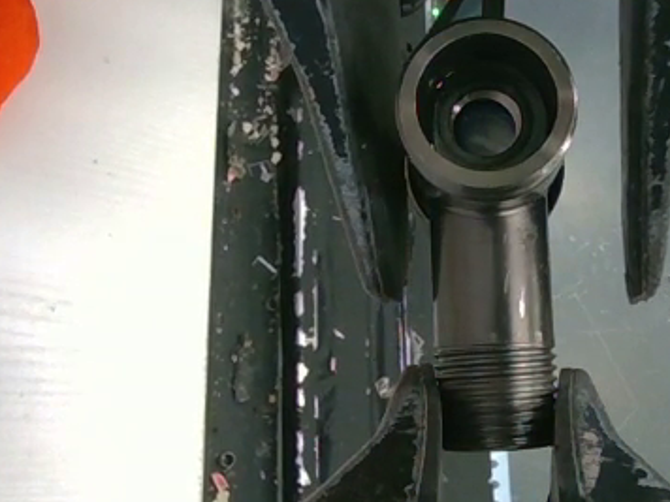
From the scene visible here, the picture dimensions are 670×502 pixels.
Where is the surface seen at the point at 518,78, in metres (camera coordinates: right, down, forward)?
(0.027, -0.026, 0.118)

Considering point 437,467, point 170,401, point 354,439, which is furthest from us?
point 354,439

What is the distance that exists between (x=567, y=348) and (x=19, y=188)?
306mm

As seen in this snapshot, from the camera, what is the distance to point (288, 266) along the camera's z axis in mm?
423

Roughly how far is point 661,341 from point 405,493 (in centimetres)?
50.1

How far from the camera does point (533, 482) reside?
0.086m

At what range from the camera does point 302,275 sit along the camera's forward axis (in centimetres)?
41.4

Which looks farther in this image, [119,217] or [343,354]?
[343,354]

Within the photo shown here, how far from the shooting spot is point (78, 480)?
1.117 ft

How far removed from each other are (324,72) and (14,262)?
0.868ft

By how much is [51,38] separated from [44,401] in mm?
159

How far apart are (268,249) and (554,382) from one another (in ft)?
1.034

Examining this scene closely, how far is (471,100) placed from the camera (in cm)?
12.0

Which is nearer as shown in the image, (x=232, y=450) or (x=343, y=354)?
(x=232, y=450)

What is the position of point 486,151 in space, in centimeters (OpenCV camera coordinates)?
(2.3, -1.5, 12.2)

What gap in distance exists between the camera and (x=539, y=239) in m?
0.120

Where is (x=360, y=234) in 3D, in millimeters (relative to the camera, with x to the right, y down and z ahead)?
(5, -3, 133)

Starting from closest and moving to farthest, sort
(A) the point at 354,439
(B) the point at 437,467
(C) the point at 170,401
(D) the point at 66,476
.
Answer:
(B) the point at 437,467, (D) the point at 66,476, (C) the point at 170,401, (A) the point at 354,439

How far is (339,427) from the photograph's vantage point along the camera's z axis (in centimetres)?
39.8

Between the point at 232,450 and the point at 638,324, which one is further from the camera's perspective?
the point at 638,324

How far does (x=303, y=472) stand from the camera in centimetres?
38.1

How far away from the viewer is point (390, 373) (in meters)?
0.422

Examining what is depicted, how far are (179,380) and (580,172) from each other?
312 mm
